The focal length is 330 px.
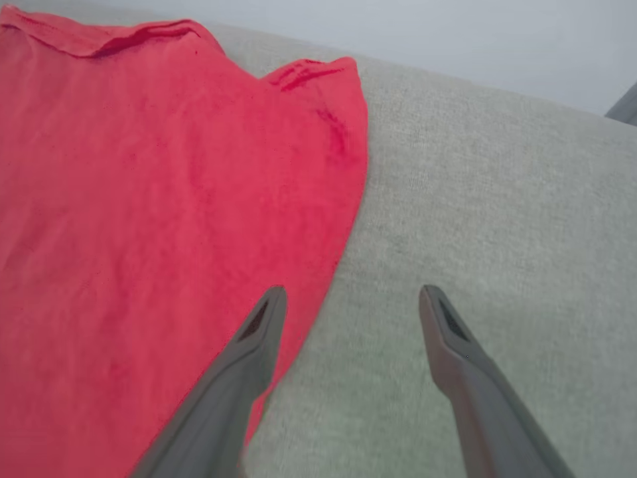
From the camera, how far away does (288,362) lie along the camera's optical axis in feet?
0.62

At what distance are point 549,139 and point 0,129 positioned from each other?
1.348 feet

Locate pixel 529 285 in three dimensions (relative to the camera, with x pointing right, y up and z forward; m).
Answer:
(0.132, -0.029, 0.195)

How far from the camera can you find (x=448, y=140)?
234 mm

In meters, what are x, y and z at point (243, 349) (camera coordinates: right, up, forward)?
(-0.018, -0.027, 0.081)

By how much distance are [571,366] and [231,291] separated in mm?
209

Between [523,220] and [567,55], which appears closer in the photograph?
[523,220]

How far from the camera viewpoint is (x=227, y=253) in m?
0.22

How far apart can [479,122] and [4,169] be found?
1.137 feet

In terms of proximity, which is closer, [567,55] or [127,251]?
[127,251]

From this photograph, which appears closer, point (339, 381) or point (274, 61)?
point (339, 381)

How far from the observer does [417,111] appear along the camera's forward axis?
245 mm

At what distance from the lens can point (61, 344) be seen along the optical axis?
19.8 cm

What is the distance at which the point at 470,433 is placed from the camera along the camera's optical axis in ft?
0.21

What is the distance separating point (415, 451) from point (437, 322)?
0.12m

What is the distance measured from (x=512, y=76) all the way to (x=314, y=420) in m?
0.40

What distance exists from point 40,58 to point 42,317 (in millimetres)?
214

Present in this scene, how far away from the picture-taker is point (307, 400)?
181 millimetres

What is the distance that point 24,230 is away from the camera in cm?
22.3

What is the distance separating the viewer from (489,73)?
0.36 m

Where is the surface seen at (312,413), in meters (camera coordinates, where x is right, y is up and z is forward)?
(-0.003, -0.096, 0.180)
